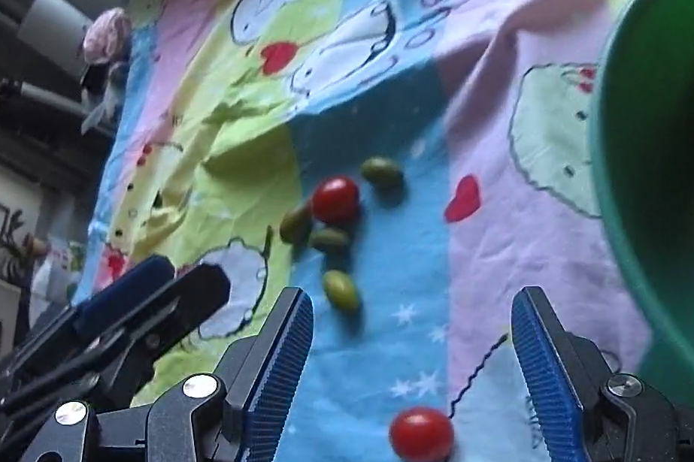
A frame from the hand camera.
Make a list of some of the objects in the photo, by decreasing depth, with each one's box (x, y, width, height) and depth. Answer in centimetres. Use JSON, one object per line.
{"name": "green olive", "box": [279, 204, 33, 42], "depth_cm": 29.9}
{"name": "red cherry tomato", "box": [310, 176, 49, 48], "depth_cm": 27.9}
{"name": "green olive", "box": [360, 156, 44, 33], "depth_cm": 27.6}
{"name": "green olive", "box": [309, 227, 41, 26], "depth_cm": 27.3}
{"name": "green olive", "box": [323, 270, 37, 44], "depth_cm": 25.2}

